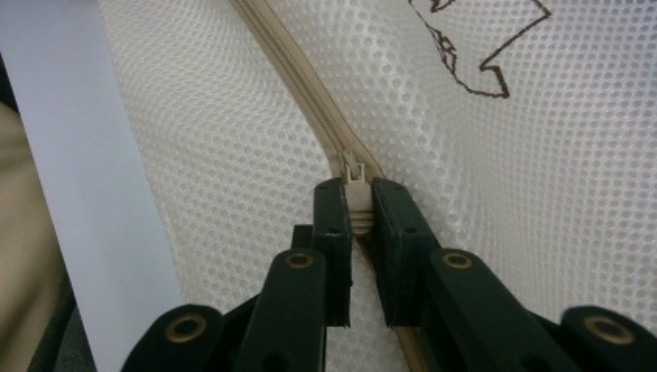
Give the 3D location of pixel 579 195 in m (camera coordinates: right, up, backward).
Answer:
(0.104, -0.004, -0.139)

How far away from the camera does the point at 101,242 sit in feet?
0.48

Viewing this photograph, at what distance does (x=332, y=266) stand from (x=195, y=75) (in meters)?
0.10

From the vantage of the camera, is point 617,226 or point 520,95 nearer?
point 617,226

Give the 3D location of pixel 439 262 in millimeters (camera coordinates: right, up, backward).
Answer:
(22, -15, -67)

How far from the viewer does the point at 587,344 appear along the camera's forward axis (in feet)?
0.17

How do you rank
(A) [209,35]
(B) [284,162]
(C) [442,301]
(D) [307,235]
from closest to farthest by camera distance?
(C) [442,301] < (D) [307,235] < (B) [284,162] < (A) [209,35]

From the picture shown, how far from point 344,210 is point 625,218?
0.11 meters

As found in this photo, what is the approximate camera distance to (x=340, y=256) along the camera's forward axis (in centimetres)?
7.3

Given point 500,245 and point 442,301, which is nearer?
point 442,301

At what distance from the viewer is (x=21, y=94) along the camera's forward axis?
168 millimetres

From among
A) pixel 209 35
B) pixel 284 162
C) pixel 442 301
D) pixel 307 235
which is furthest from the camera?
pixel 209 35

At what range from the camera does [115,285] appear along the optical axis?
0.14m

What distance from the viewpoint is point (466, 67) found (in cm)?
15.9

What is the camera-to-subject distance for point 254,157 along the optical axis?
107 mm

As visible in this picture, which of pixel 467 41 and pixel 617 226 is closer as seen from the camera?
pixel 617 226

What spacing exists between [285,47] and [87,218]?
0.12m

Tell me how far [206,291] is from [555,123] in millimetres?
156

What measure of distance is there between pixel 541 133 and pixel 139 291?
18.7 centimetres

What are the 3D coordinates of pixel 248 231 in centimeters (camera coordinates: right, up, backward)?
(-2.4, -1.4, -10.3)

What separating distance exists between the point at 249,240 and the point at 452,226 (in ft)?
0.19

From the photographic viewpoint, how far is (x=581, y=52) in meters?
0.15

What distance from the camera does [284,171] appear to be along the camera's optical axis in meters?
0.10
